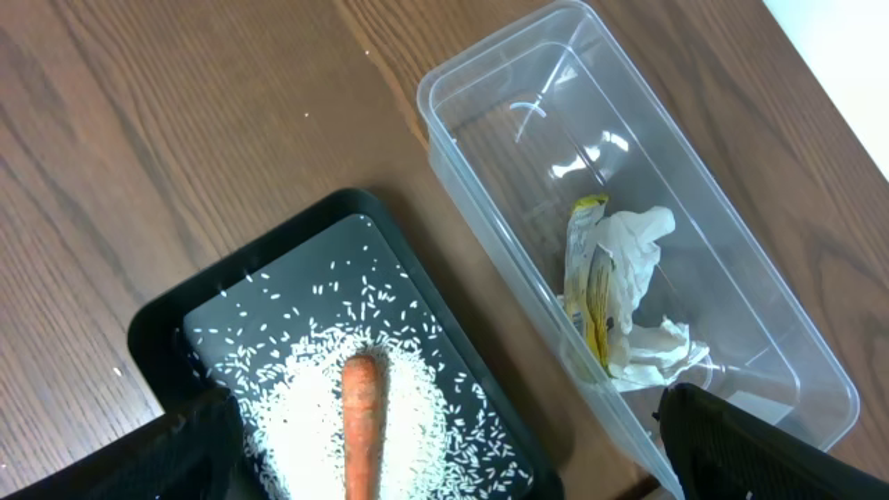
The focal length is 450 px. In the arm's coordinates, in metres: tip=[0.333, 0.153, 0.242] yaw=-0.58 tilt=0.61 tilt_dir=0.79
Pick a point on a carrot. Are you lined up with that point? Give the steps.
Carrot: at (363, 390)
Where the gripper would land if lowered vertically: (399, 342)
Error right in the image: about -0.025 m
Error up in the image: about -0.033 m
Image right, in the arm's axes = (cos(yaw), sin(yaw)) = (cos(-0.58), sin(-0.58)) = (0.836, -0.548)
Image up, in the arm's axes = (-sin(yaw), cos(yaw)) = (0.548, 0.836)
Move = error right * image right + error up * image up = -0.025 * (0.836, -0.548) + (-0.033) * (0.548, 0.836) = (-0.039, -0.014) m
Target = tip + move = (0.333, 0.153) + (-0.039, -0.014) = (0.294, 0.139) m
Distance to move = sqrt((-0.039)^2 + (-0.014)^2) = 0.041 m
Lined up (within 0.02 m)? 0.041 >= 0.02, so no
